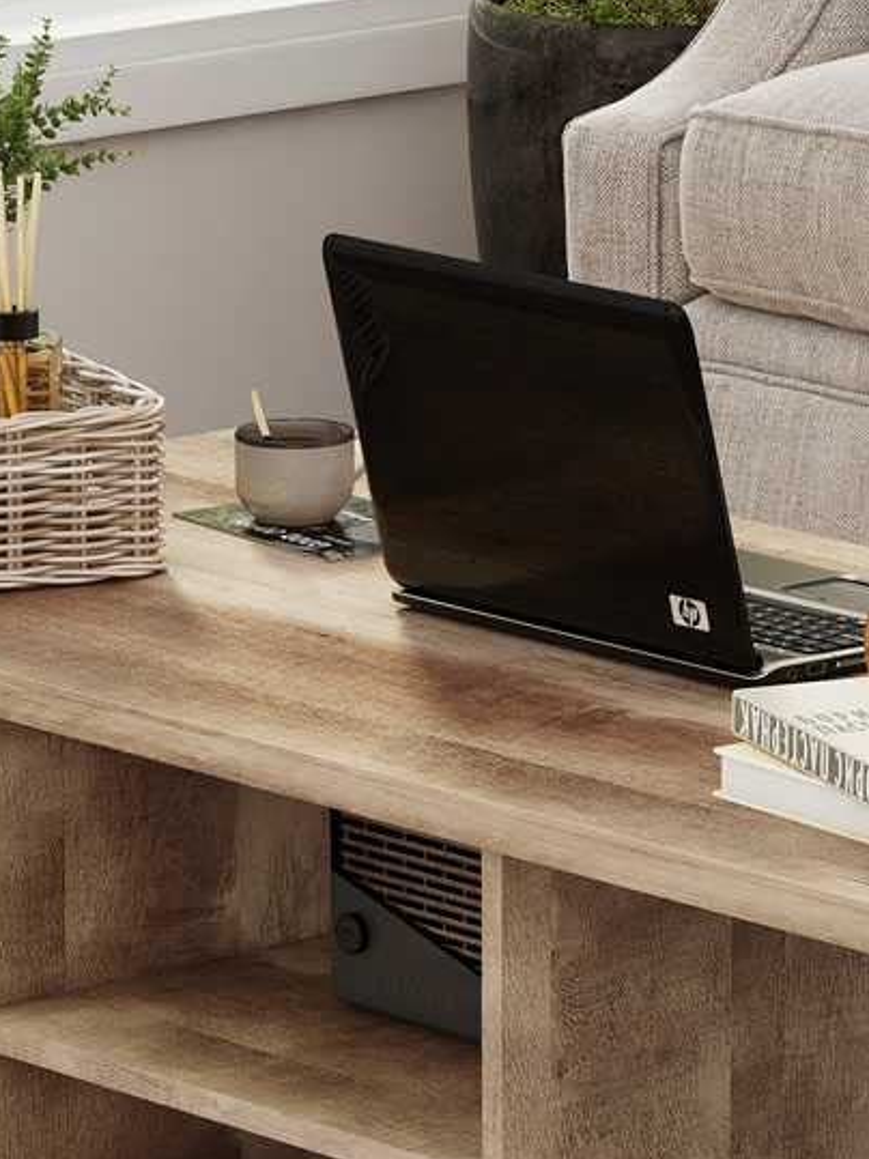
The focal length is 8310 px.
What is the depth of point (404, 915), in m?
4.18
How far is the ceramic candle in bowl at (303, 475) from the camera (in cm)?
452.2
